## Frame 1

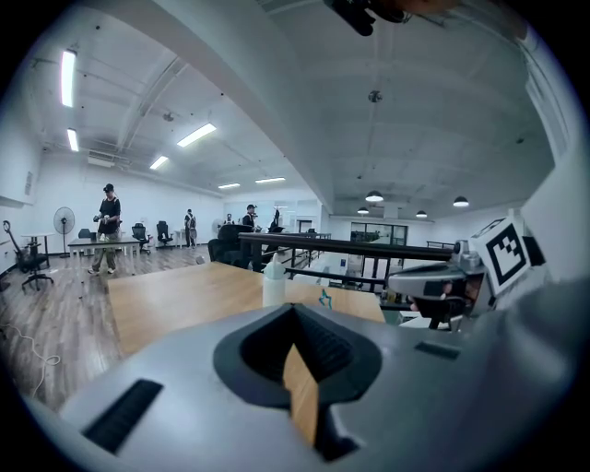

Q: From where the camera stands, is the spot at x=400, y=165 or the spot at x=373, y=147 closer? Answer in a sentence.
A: That's the spot at x=373, y=147.
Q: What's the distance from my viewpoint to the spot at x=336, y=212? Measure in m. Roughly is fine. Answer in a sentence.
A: The spot at x=336, y=212 sits about 6.2 m away.
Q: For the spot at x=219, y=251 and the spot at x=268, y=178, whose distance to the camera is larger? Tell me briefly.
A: The spot at x=268, y=178.
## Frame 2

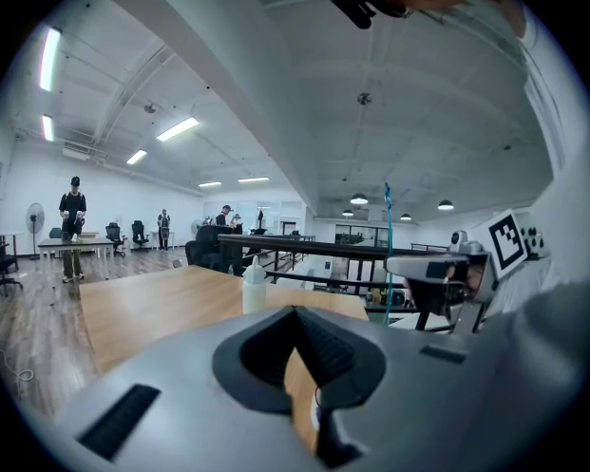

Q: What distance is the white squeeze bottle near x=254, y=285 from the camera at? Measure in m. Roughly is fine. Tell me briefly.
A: 0.5 m or so.
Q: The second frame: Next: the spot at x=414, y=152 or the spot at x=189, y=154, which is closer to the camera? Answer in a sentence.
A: It looks like the spot at x=414, y=152 is nearer.
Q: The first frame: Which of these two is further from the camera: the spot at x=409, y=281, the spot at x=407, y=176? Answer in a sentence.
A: I think the spot at x=407, y=176.
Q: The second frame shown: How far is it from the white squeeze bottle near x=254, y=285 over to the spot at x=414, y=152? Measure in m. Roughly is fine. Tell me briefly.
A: Straight line: 5.1 m.
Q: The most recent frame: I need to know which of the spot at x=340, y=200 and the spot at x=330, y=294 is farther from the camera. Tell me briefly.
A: Probably the spot at x=340, y=200.
